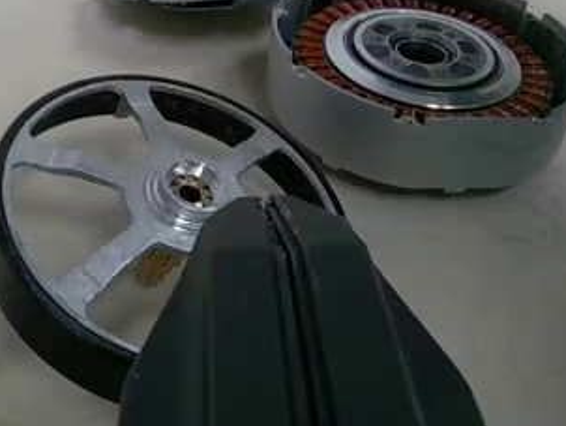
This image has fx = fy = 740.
Give an estimate of the distance between pixel (156, 338) and the round silver-walled motor housing seen at (422, 74). Give it in centimetres. No need to be exact. -> 15 cm or so.
I need to know which is nearer the camera, pixel (165, 147) or the round silver-walled motor housing seen at (422, 74). -> Pixel (165, 147) is closer to the camera.
What distance is pixel (190, 115) from the camera at, in centimetres? No need to be exact. -> Around 18 cm.
Pixel (225, 186) to pixel (148, 207), how far, in centimetres? No need to be exact. -> approx 2 cm
Does pixel (156, 338) lie farther from the camera than pixel (148, 207)? True or false? -> false
For this photo, is pixel (283, 216) or pixel (225, 186) closer to the camera? -> Looks like pixel (283, 216).
From this vantage point, how far off is pixel (304, 209), in centimetres? No need to be exact. -> Approximately 9 cm.
How far are pixel (304, 209) and pixel (190, 115) from each other, in centimetres? No need to be exact. -> Estimated: 9 cm.
